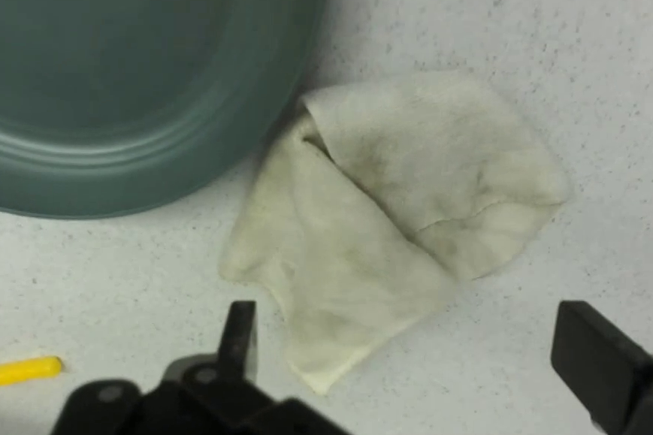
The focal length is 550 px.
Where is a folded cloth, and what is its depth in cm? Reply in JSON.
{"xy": [369, 203], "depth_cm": 28.7}
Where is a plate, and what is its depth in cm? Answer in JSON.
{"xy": [61, 89], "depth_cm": 27.5}
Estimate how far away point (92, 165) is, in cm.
29.4
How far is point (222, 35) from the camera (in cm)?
25.7
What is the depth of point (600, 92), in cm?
27.9
